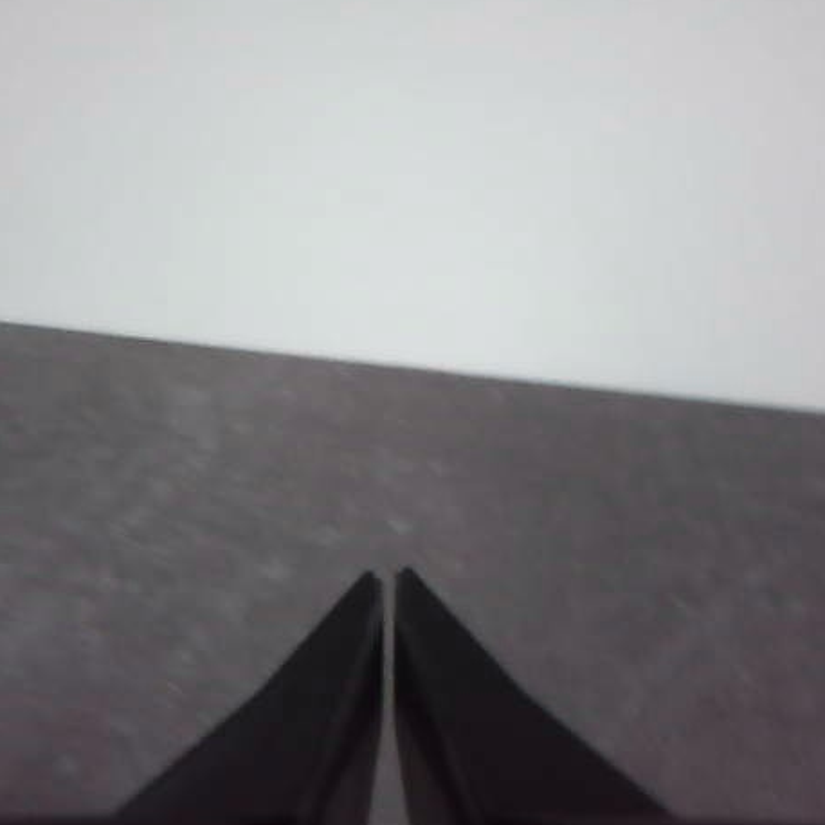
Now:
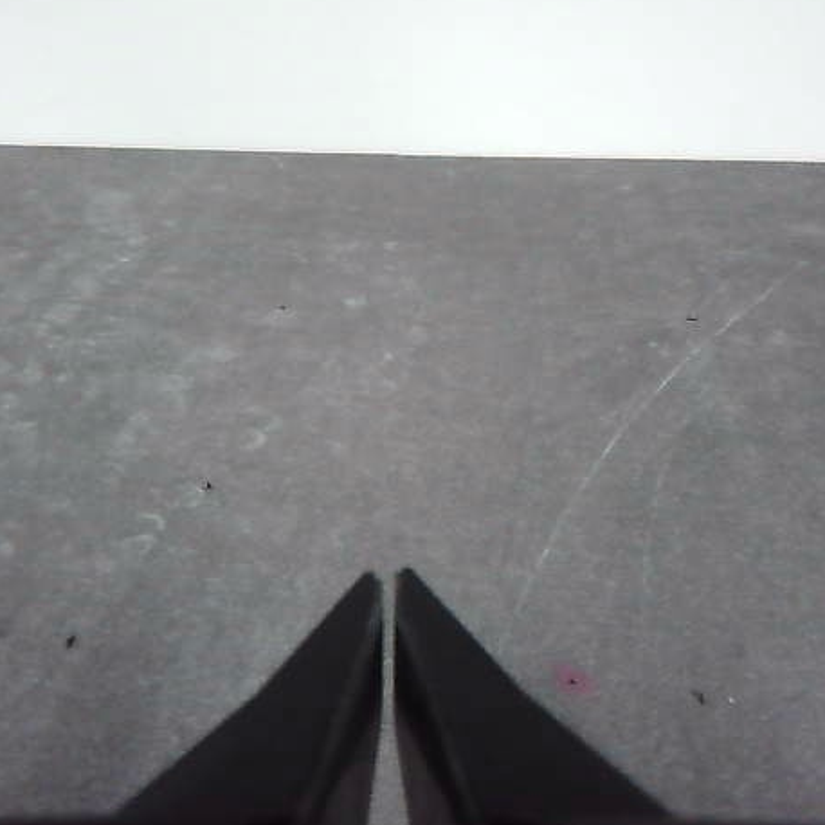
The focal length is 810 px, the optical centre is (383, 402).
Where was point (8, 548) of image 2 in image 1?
[73, 763]
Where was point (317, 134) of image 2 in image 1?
[379, 349]
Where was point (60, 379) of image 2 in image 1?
[132, 585]
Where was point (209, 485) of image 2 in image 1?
hidden
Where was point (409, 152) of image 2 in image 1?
[461, 371]
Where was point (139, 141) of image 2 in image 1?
[219, 341]
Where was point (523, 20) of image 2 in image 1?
[571, 272]
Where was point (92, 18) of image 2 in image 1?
[194, 239]
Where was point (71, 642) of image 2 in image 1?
out of view
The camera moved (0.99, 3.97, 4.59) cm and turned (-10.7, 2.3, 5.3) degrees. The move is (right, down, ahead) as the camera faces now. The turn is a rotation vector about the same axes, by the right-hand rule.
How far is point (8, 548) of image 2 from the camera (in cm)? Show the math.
Same point in image 1: (73, 763)
Lens distortion: small
Without the rotation = (73, 763) rotated by (10.7, -2.3, -5.3) degrees = (83, 624)
Parallax in y = 624 - 548 = 76 px
Pixels from centre = 624 - 402 = 222 px
Depth = (focal length * move down - pixels from centre * move ahead) / parallax = (810 * 3.97 - 222 * 4.59) / 76 = (3215.7 - 1018.98) / 76 = 2196.72 / 76 = 28.9 cm
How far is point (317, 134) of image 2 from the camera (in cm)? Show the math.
Same point in image 1: (379, 349)
Lens distortion: small
Without the rotation = (379, 349) rotated by (10.7, -2.3, -5.3) degrees = (334, 196)
Parallax in y = 196 - 134 = 62 px
Pixels from centre = 196 - 402 = -206 px
Depth = (focal length * move down - pixels from centre * move ahead) / parallax = (810 * 3.97 - (-206) * 4.59) / 62 = (3215.7 - (-945.54)) / 62 = 4161.24 / 62 = 67.1 cm
